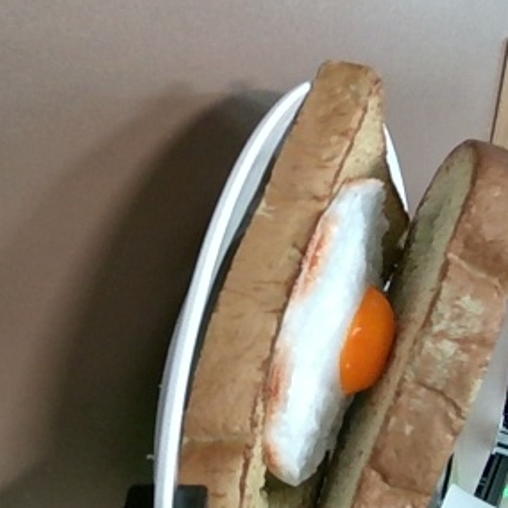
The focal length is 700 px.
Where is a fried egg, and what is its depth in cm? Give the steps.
Position in the image: (337, 328)
Edge pixels: (287, 481), (384, 191)
Span in pixels = sqrt((384 - 287)^2 + (481 - 191)^2) = 306 px
Physical span: about 8.6 cm
Depth = focal length * physical span / span in pixels = 700 * 8.6 / 306 = 19.7 cm
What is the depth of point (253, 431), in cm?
15.9
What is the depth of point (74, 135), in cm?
15.4
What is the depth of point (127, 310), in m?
0.187
